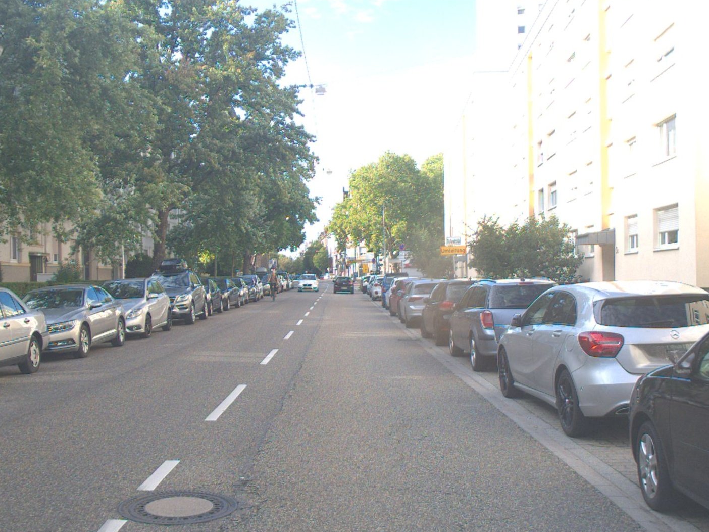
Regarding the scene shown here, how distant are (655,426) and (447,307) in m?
13.1

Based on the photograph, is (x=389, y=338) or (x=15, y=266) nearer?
(x=389, y=338)

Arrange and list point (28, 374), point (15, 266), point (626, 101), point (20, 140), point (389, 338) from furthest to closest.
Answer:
point (15, 266) > point (626, 101) > point (20, 140) > point (389, 338) > point (28, 374)

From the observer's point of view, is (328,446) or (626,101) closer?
(328,446)

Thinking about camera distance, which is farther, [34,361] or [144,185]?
[144,185]

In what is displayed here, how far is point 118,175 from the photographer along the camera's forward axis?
4150 centimetres

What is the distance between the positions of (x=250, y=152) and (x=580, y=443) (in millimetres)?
44199

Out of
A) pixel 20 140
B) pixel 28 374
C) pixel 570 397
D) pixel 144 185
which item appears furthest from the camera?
pixel 144 185

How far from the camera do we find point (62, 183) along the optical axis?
22.4 metres

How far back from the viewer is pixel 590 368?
303 inches

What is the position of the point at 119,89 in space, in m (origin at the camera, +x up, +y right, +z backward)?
(4.55, -6.36, -22.07)

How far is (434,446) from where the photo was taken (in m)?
7.50

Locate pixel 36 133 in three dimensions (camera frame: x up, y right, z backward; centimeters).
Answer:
(392, -988, -2526)

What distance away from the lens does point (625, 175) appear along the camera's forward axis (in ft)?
104

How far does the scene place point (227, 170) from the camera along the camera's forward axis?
149 feet

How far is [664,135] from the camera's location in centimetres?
2752

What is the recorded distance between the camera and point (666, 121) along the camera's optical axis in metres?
27.1

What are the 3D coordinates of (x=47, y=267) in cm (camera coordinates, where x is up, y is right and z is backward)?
(-6, -1930, -5101)

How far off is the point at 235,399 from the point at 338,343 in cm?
937

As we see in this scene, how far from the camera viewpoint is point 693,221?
2447 centimetres

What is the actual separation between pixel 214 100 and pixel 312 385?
34.9m

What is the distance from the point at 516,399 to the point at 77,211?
51.5 feet

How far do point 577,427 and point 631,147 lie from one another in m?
25.8
